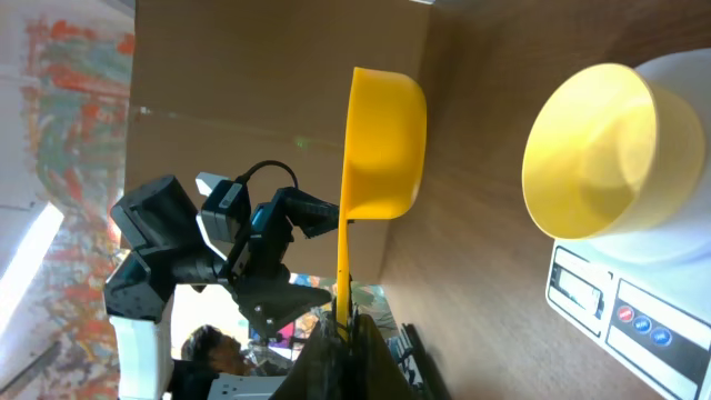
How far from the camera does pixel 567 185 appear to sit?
11.61 inches

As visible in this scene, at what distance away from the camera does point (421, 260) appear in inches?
30.22

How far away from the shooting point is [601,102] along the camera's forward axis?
0.267 metres

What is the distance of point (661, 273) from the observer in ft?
0.780

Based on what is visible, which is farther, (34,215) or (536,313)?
(34,215)

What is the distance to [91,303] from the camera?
2327 mm

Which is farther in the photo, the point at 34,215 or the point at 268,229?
the point at 34,215

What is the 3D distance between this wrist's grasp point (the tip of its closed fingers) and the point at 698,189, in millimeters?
232

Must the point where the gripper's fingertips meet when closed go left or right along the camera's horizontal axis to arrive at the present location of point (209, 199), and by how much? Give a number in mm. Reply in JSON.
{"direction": "left", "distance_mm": 122}

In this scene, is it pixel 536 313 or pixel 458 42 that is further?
pixel 458 42

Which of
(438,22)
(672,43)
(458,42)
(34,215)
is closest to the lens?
(672,43)

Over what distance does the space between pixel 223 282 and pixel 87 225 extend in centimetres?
242.9

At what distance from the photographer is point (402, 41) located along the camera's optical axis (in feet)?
3.229

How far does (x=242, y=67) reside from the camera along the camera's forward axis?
36.75 inches

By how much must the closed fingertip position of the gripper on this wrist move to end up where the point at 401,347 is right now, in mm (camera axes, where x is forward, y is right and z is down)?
(635, 100, 265)

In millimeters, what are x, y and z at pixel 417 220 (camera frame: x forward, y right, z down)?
(831, 149, 48)

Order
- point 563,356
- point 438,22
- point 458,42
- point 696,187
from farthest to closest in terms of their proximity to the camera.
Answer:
point 438,22, point 458,42, point 563,356, point 696,187

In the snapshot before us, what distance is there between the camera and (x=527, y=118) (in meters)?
0.458

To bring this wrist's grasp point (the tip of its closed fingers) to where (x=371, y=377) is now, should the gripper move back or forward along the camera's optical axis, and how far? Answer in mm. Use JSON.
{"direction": "back", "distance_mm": 34}

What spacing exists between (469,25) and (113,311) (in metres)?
0.736

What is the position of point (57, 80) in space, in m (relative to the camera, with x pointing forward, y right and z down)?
(2.016, -1.668, -0.672)

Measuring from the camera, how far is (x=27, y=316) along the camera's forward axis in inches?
90.09

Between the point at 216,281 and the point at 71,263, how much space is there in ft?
8.243

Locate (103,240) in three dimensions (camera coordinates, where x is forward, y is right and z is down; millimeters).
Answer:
(2247, -1563, 258)

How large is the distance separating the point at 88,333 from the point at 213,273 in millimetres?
2709

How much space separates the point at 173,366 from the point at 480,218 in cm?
51.7

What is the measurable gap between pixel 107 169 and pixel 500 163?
7.750 ft
